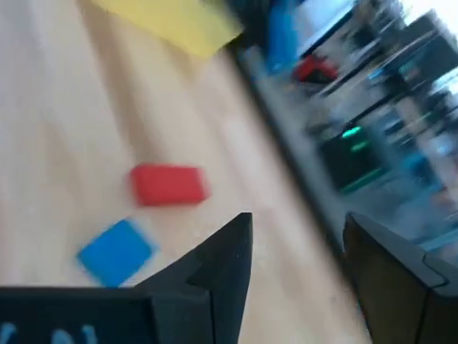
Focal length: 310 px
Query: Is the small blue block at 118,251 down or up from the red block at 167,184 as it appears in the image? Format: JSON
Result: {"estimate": "down"}
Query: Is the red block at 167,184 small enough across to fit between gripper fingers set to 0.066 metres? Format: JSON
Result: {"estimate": true}
